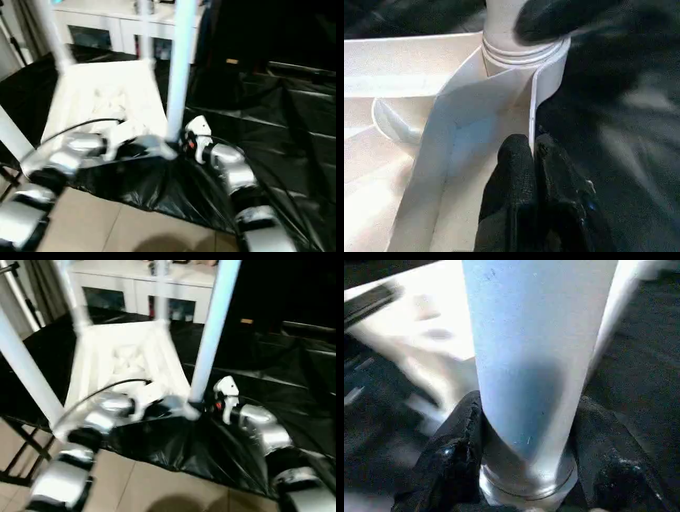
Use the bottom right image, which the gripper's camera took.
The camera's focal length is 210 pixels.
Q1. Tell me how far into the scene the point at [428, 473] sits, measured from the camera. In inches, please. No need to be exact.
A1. 2 in or so.

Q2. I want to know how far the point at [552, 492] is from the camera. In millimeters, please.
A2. It's roughly 93 mm from the lens.

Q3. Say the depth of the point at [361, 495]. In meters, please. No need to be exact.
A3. It's 0.15 m away.

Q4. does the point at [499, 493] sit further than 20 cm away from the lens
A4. no

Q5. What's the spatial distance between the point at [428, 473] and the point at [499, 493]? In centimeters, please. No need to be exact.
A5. 5 cm or so.

